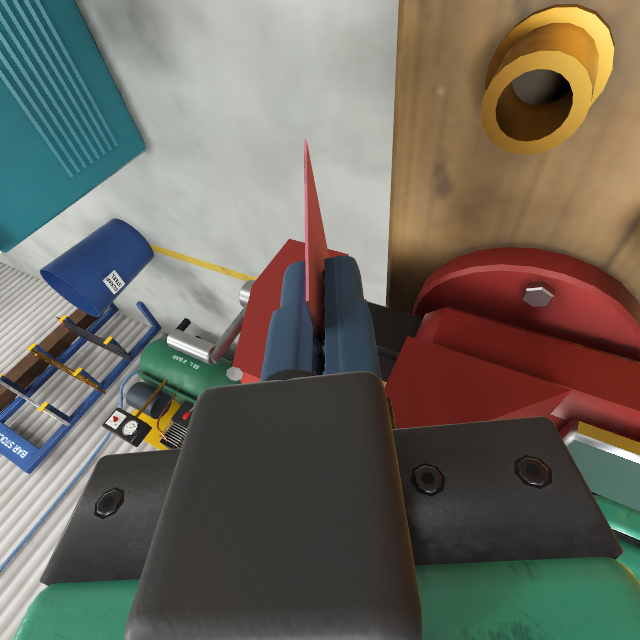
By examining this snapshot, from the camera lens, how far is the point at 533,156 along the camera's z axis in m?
0.219

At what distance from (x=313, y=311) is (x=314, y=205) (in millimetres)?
55

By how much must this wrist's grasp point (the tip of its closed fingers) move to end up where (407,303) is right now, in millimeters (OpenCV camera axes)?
(85, -3, 243)

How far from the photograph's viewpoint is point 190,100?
1465 millimetres

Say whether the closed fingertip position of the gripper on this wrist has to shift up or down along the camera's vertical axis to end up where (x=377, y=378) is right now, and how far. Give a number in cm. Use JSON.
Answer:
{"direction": "down", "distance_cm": 2.1}

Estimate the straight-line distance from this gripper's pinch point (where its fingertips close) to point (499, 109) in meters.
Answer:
0.135

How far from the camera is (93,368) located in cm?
372.6

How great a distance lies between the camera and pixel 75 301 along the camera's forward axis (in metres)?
2.536

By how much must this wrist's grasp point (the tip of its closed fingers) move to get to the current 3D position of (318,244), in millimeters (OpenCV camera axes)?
(-2, -12, 1)

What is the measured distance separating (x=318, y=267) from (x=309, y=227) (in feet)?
0.051

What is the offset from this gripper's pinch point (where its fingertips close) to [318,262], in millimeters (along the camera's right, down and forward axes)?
(-2, -5, -8)

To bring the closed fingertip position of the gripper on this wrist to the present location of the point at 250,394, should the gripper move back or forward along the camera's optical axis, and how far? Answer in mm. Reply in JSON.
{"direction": "back", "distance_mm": 79}

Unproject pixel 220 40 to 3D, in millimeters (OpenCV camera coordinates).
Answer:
(-326, -915, 1222)

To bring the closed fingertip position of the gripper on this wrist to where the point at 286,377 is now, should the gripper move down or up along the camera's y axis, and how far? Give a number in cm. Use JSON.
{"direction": "down", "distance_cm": 2.1}

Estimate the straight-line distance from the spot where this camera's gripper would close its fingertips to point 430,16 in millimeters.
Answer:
167

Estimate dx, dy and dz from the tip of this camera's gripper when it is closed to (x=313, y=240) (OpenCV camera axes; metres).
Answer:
(-0.003, -0.010, -0.015)

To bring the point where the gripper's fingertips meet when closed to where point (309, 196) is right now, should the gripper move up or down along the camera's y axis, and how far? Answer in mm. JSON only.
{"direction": "up", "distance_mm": 25}

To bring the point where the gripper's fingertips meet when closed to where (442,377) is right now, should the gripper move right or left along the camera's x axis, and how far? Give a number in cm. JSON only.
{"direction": "right", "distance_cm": 7.5}

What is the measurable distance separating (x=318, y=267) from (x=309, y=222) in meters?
0.016

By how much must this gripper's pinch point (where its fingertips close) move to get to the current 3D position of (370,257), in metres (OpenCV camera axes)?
(0.222, -0.263, 1.524)
